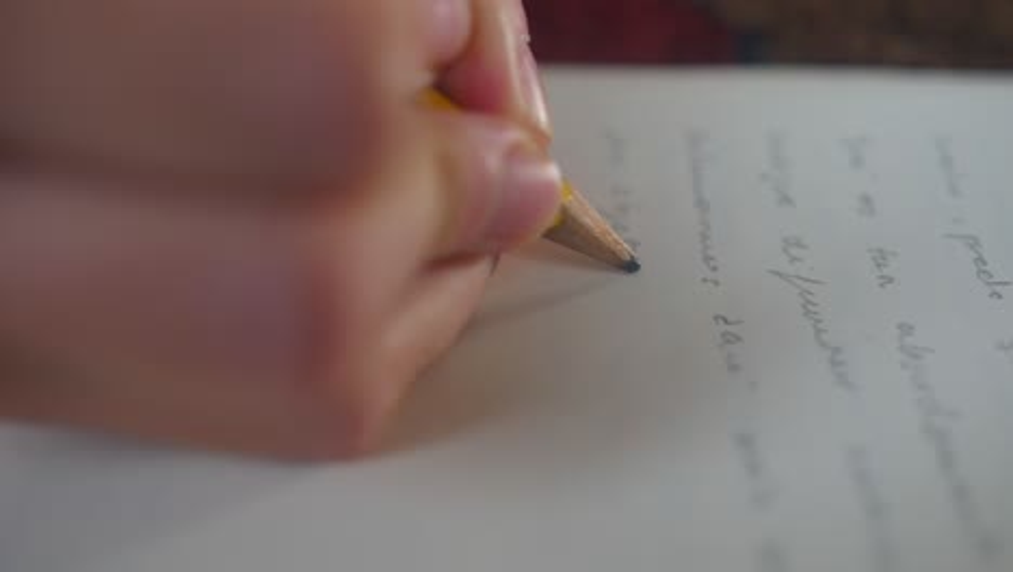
distance from camera to the pencil at column 574, row 219?
Answer:
about 10.8 in
Judging from the image, how far is the pencil at column 574, row 219 from point column 275, row 159?
Answer:
about 2.5 in
the depth at point column 851, row 137?
Answer:
about 12.6 in
I'd like the distance from the camera to point column 275, row 159.
Answer:
about 8.9 in
Give me the range from the camera to point column 459, row 367.
Answer:
about 10.7 in
